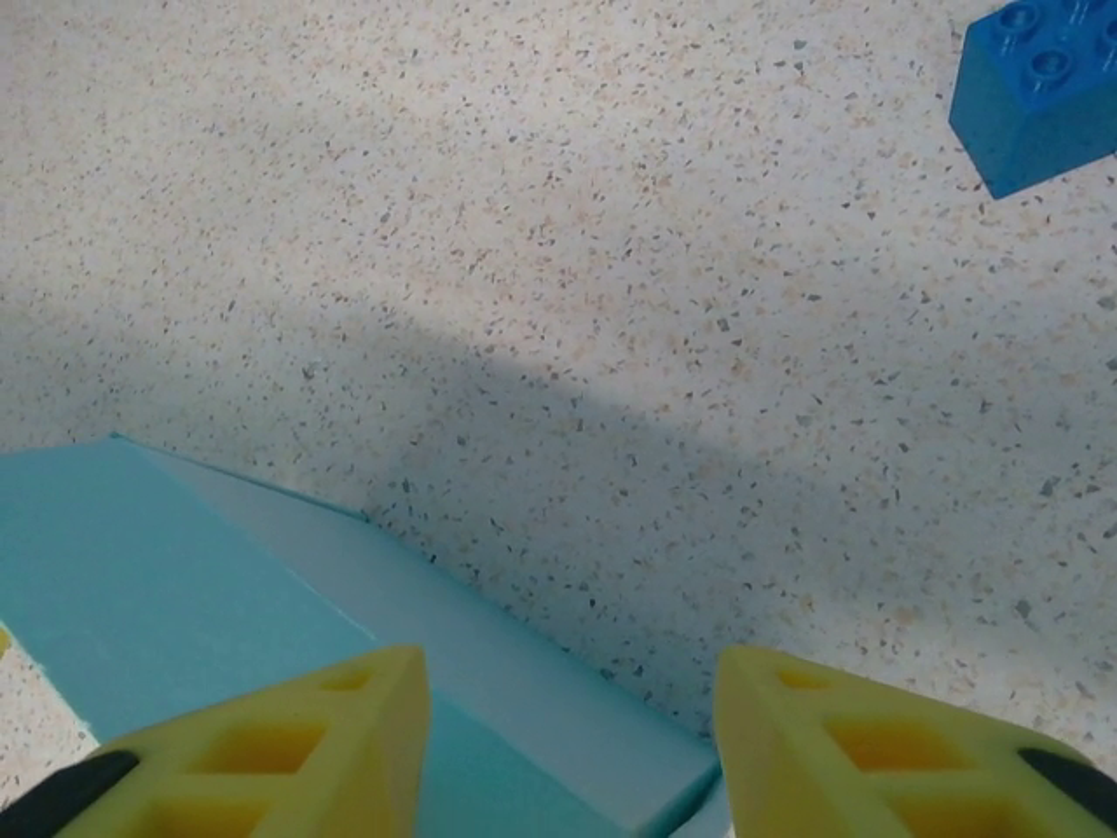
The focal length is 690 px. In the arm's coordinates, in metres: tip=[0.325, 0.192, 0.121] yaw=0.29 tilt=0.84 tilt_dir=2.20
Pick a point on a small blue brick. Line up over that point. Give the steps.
Small blue brick: pixel (1034, 112)
Where the gripper would land: (712, 664)
Error right in the image ≈ 0.094 m
Error up in the image ≈ 0.126 m
Image right, in the arm's axes = (cos(yaw), sin(yaw)) = (cos(0.29), sin(0.29)) = (0.958, 0.286)
Image up, in the arm's axes = (-sin(yaw), cos(yaw)) = (-0.286, 0.958)
Move = error right × image right + error up × image up = 0.094 × (0.958, 0.286) + 0.126 × (-0.286, 0.958) = (0.054, 0.148) m
Target = tip + move = (0.325, 0.192) + (0.054, 0.148) = (0.379, 0.340) m
Distance to move = √(0.054² + 0.148²) = 0.158 m
Already lined up (within 0.02 m)? 0.158 ≥ 0.02, so no
